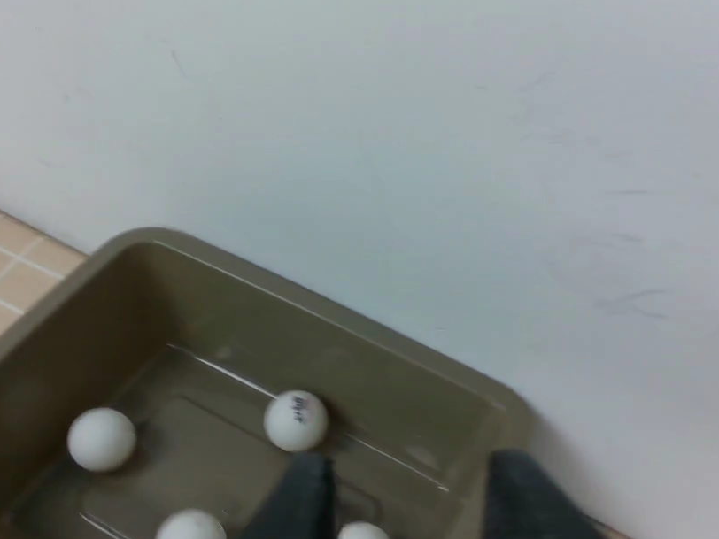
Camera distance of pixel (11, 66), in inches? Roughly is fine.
21
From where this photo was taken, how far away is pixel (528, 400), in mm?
466
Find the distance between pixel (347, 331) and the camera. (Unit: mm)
484
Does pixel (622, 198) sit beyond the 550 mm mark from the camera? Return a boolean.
false
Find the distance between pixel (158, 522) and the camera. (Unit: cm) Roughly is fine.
50
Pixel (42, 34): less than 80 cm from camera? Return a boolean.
true
